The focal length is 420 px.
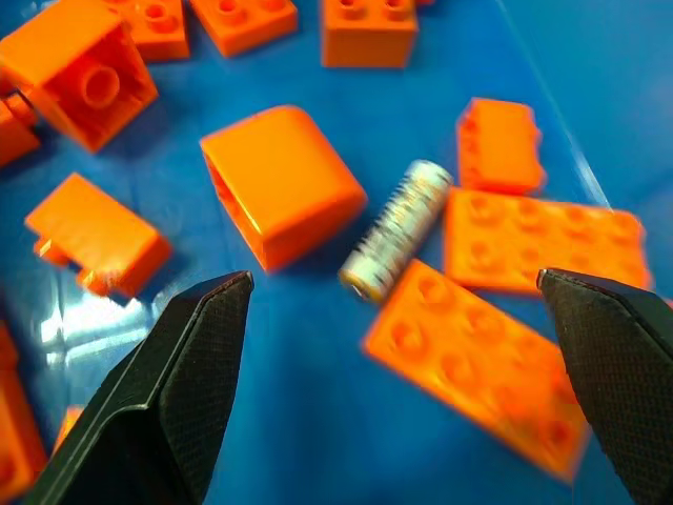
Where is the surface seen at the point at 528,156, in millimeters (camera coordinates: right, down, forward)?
(65, -32, 136)

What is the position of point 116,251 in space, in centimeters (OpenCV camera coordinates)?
(-5.7, 0.0, 10.9)

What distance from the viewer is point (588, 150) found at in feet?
0.477

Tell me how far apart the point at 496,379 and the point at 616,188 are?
0.080 meters

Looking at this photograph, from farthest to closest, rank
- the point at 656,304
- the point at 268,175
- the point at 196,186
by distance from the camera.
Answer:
1. the point at 196,186
2. the point at 268,175
3. the point at 656,304

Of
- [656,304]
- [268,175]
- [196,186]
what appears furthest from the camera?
[196,186]

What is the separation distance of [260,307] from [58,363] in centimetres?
5.6

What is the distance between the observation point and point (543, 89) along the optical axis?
0.158m

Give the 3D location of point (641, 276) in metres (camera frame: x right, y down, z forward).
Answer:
(0.094, 0.007, 0.125)

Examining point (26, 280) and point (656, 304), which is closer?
point (656, 304)

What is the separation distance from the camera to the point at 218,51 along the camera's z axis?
0.503ft

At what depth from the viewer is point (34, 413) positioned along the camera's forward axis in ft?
0.347

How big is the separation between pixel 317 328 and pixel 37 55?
0.105 m

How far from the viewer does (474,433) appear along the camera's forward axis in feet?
0.366

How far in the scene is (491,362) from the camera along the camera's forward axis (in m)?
0.112

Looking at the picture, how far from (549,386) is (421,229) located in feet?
0.182

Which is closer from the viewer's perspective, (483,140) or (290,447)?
(290,447)

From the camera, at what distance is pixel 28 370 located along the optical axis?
110mm

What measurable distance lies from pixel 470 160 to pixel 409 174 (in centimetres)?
2.3

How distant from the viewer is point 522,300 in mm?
126

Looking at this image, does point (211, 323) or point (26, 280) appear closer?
point (211, 323)

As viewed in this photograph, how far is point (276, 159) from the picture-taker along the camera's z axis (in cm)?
10.9
